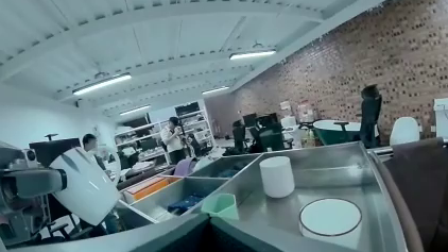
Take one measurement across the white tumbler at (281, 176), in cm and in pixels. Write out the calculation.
True size ≈ 8.4 cm
Endpoints: (262, 180), (293, 174)
Size in the image = √((293 − 262)² + (180 − 174)²) = 32 px
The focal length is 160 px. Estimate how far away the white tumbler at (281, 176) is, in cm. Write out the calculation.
Depth = focal length × true size / size in the image = 160 × 8.4 / 32 = 42.0 cm
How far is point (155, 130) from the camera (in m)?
4.986
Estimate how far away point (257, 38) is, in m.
3.343
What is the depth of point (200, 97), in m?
5.097
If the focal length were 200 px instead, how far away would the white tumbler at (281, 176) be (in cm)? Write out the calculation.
Depth = focal length × true size / size in the image = 200 × 8.4 / 32 = 52.5 cm
